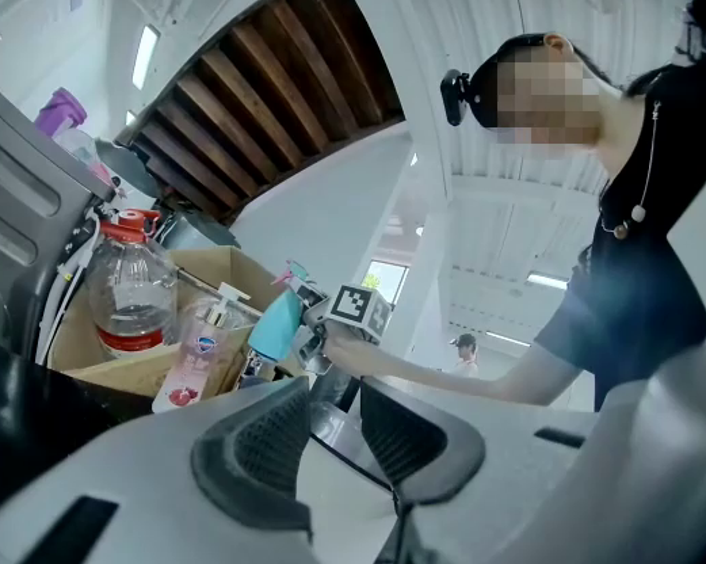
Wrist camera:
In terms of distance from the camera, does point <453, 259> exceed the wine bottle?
No wine bottle in view, so I can't say.

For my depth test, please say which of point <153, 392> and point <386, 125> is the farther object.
point <386, 125>

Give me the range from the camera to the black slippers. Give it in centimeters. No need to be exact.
I'd need a view that shows the black slippers, and this one doesn't.

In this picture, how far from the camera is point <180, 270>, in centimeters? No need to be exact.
approximately 51 cm

